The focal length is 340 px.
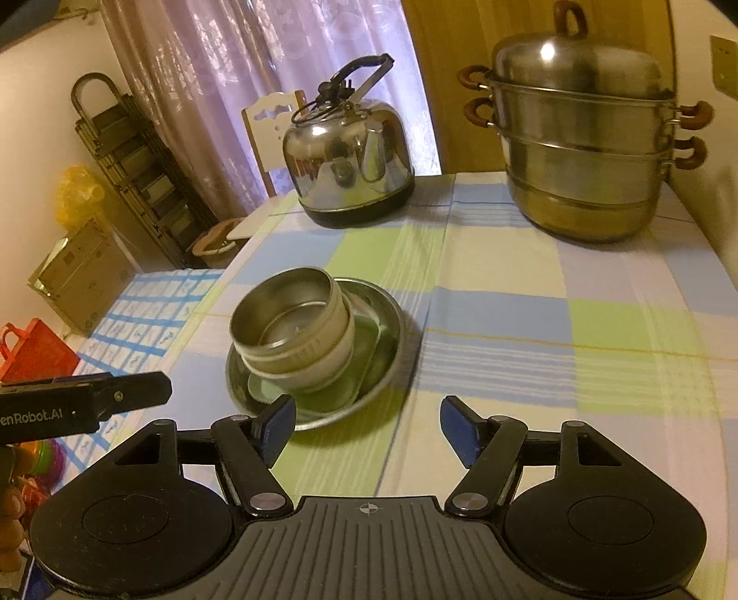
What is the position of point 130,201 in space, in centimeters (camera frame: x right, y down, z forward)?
(-144.4, -72.1, 164.2)

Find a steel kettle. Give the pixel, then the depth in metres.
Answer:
(351, 166), 0.515 metres

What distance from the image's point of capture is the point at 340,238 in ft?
1.90

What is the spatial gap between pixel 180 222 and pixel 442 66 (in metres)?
2.11

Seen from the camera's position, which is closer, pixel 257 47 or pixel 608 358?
pixel 608 358

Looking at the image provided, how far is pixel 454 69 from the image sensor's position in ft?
1.60

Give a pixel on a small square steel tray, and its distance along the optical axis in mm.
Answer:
(338,393), 353 mm

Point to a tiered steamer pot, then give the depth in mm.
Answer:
[586, 143], 312 mm

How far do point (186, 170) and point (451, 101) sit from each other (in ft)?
6.70

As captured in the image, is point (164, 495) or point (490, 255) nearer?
point (164, 495)

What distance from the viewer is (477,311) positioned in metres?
0.39

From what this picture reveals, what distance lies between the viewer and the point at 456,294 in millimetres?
417

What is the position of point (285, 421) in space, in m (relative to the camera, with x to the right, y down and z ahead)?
(-0.029, 0.035, 0.115)

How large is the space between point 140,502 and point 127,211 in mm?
2214

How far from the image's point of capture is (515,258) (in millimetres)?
433

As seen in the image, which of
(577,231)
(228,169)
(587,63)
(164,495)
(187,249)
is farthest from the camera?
(187,249)

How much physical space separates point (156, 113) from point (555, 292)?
2.40m

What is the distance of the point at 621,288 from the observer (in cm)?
34.4

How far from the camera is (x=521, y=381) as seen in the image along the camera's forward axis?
31.2 cm

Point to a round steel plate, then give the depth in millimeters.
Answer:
(392, 323), 377 millimeters

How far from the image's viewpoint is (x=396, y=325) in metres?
0.37
